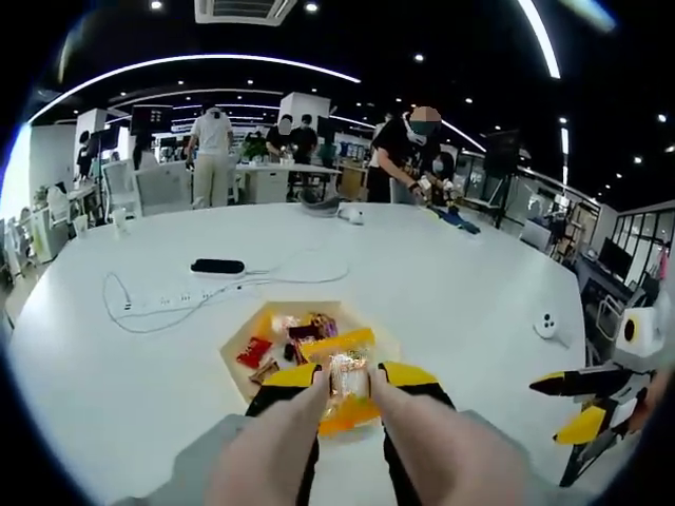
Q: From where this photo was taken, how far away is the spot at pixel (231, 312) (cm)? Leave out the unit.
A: 31.1
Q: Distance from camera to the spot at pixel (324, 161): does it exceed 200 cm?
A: Yes.
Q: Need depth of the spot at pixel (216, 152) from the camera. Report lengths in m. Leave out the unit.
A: 1.663
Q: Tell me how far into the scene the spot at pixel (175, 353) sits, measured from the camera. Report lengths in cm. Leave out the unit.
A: 21.3
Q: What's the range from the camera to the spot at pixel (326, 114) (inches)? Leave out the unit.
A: 192.2
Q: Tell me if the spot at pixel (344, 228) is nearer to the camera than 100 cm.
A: Yes.
